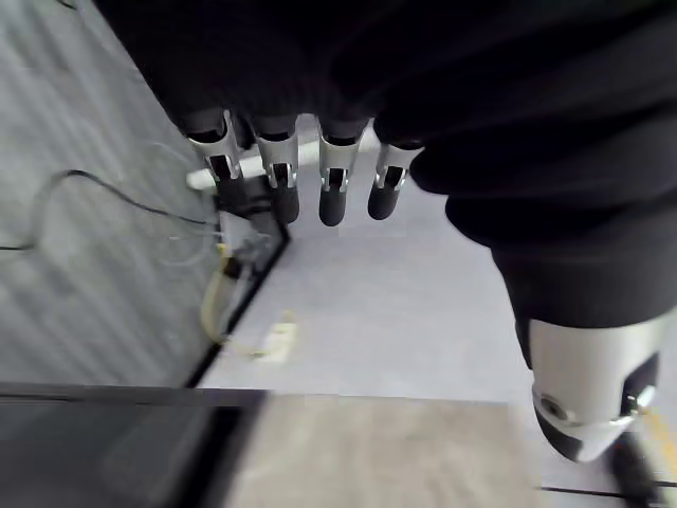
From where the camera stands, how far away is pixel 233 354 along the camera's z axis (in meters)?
1.007

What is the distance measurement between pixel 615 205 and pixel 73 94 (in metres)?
0.949

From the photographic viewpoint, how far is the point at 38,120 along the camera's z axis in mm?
610

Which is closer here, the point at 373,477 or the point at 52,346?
the point at 373,477

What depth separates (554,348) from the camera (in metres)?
0.107

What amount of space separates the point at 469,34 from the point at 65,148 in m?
0.871

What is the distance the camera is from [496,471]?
13.3cm

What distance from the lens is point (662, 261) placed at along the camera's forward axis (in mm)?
81

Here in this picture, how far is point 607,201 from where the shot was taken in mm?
62

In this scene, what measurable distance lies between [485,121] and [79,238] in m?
0.837

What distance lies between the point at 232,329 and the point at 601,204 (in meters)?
1.120

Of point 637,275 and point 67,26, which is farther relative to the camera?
point 67,26

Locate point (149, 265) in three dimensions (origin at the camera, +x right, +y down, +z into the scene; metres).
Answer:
(-0.498, 0.009, 0.804)

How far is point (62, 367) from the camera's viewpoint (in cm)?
61.0

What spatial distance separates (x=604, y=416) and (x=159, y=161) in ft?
3.322

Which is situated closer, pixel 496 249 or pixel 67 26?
pixel 496 249

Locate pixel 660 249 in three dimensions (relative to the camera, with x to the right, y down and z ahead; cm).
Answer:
(7.8, -0.3, 7.7)

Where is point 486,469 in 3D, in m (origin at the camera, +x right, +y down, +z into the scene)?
(0.060, 0.089, 0.135)

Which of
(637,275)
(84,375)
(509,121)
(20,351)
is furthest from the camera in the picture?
(84,375)

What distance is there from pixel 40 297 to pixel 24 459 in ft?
1.630

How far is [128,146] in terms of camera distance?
0.781m

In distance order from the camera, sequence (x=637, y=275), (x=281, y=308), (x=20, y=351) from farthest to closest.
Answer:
(x=281, y=308), (x=20, y=351), (x=637, y=275)

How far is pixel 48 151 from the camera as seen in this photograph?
62.1cm
